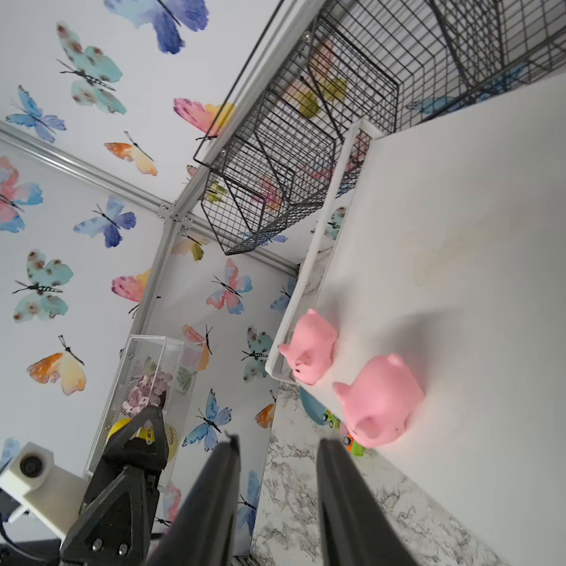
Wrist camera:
The pig @ (381, 397) less wide than 0.82 inches? Answer yes or no.
no
How far from the camera would you say the pig @ (381, 397) is? Tell me briefly.
It's 6.0 inches away.
